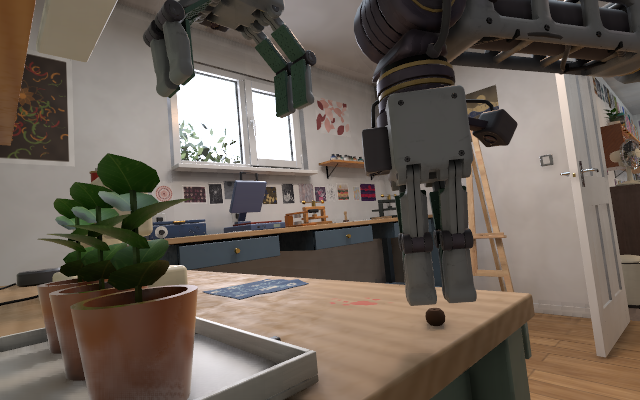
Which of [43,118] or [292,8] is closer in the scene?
[43,118]

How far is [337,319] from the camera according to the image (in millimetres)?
380

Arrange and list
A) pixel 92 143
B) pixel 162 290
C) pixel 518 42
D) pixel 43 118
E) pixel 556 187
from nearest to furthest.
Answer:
pixel 162 290 < pixel 518 42 < pixel 43 118 < pixel 92 143 < pixel 556 187

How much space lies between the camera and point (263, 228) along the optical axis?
2.125 meters

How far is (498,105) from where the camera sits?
9.787 ft

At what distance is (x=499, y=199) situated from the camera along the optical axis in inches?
117.80

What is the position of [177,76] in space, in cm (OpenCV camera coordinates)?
(-10.9, -9.5, 26.9)

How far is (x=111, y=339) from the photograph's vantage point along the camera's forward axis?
0.185 m

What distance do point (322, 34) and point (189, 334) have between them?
9.539ft

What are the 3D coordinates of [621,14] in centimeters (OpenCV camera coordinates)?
(29.4, -18.1, 34.1)

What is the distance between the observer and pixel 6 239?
67.09 inches

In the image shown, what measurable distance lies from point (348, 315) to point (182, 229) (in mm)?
1634

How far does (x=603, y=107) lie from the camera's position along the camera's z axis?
4120 millimetres

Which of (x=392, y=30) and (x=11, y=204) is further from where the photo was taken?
(x=11, y=204)

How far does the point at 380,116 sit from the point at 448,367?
0.666ft

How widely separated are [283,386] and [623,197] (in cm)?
375.8

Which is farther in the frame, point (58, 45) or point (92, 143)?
point (92, 143)

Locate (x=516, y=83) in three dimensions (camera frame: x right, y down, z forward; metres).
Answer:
(1.614, -0.957, 2.880)

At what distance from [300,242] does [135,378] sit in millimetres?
2118

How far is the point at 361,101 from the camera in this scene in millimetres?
3753

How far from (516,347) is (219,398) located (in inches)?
13.51

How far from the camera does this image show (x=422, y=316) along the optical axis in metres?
0.361

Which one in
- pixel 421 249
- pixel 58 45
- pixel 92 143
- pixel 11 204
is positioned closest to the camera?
pixel 421 249
